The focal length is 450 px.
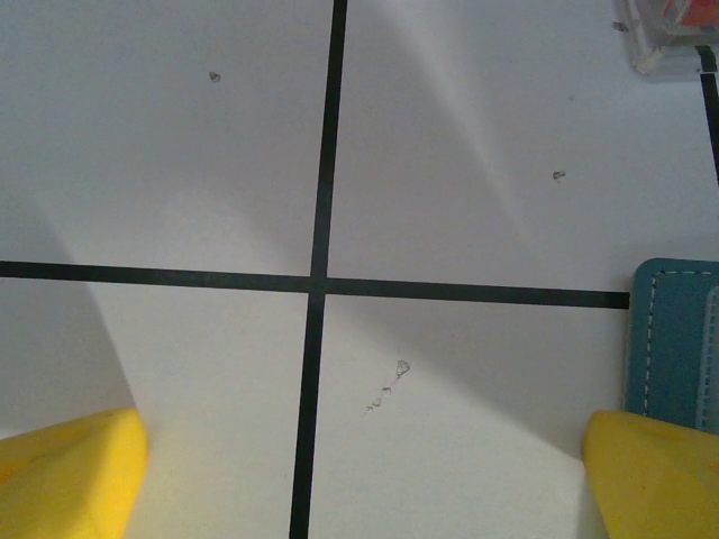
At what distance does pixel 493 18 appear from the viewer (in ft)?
0.40

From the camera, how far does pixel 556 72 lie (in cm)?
11.8

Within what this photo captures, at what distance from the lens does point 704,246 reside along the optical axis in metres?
0.11

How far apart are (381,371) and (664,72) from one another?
10.9 centimetres

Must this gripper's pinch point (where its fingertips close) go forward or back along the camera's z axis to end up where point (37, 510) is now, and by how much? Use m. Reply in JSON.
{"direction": "back", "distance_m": 0.029}

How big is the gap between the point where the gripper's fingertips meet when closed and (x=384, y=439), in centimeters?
0.5

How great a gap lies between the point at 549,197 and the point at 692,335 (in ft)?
0.14

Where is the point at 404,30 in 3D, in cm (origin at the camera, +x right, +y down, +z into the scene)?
(1.3, -6.7, 12.2)

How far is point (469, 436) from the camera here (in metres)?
0.10

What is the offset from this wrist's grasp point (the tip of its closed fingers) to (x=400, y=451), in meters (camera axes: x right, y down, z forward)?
(0.008, 0.004, 0.001)

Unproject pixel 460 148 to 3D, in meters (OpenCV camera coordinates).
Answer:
(0.026, -0.031, 0.113)

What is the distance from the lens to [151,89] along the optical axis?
0.389 ft

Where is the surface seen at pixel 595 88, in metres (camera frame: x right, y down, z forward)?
(0.063, -0.049, 0.117)

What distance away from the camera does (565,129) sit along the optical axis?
0.374 feet

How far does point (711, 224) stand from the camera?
0.352 ft

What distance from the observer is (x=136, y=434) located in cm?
9.2

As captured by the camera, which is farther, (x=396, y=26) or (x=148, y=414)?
(x=396, y=26)

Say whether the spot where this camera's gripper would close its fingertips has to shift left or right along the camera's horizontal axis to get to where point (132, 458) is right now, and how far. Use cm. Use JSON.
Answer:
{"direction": "left", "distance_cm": 4.7}

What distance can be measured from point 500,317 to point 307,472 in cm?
5.5

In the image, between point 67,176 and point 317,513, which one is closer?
point 317,513

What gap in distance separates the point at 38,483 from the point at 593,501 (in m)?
0.10

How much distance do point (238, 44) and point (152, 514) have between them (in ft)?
0.39

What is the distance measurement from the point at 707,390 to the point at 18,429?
0.487 ft

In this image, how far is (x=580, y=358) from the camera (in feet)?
0.33
